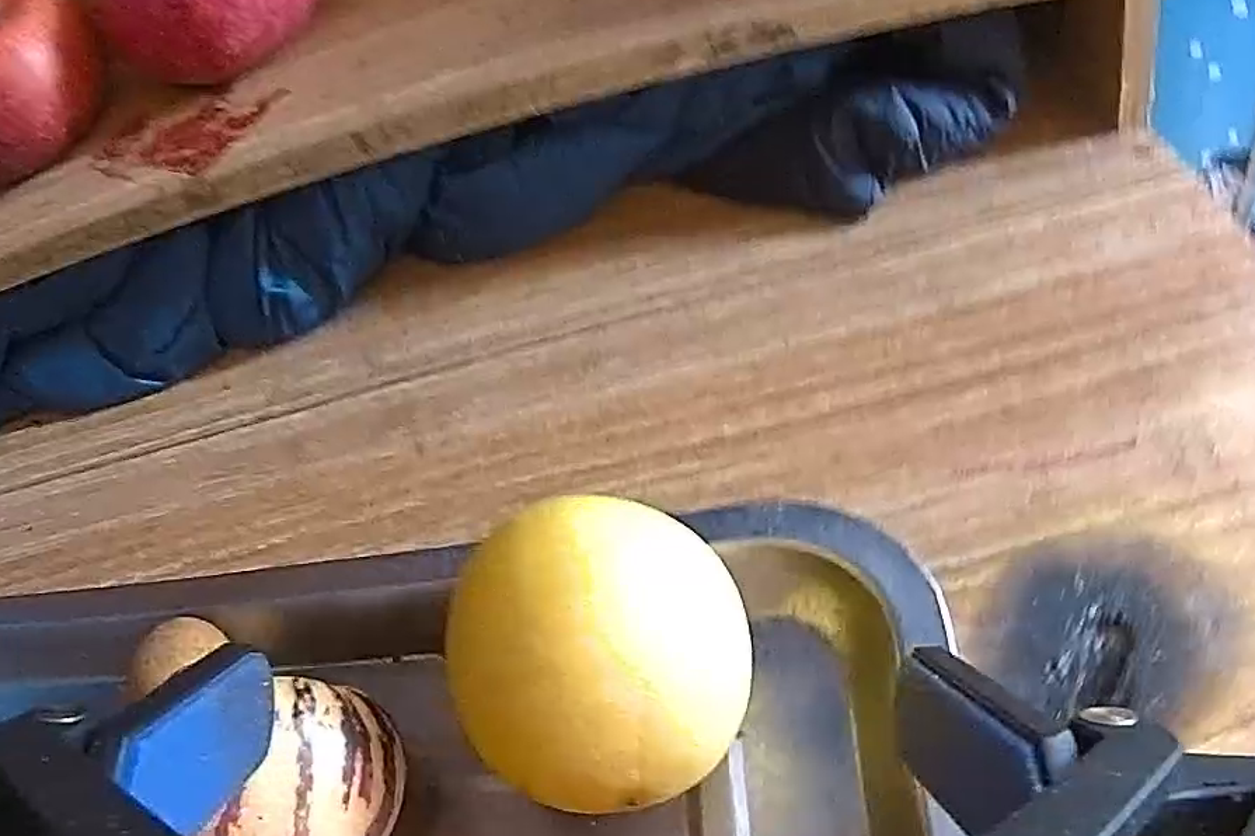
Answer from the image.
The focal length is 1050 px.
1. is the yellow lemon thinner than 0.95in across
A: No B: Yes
A: No
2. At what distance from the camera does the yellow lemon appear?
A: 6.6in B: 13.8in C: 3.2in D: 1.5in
A: 6.6in
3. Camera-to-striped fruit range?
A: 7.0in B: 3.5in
A: 7.0in
